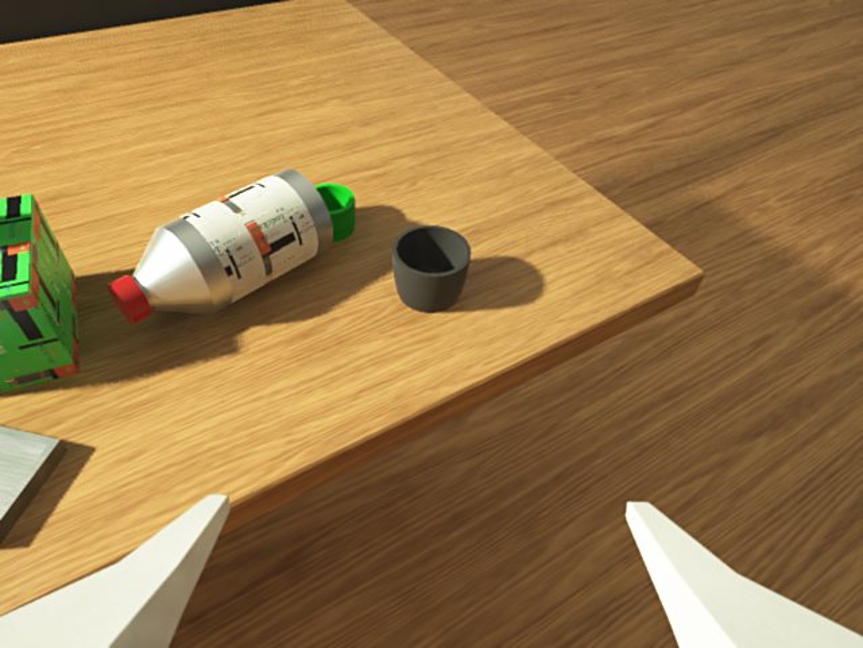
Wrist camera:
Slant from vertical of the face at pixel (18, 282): 90°
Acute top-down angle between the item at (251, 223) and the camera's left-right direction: 46°
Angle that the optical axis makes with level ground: 47°
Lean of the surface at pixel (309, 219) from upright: 30°
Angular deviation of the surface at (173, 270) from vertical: 39°
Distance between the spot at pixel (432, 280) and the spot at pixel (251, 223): 13.0 centimeters
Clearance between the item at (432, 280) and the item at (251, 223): 5.0 centimeters
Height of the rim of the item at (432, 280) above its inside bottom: 3.7 centimeters
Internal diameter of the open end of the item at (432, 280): 5.1 centimeters
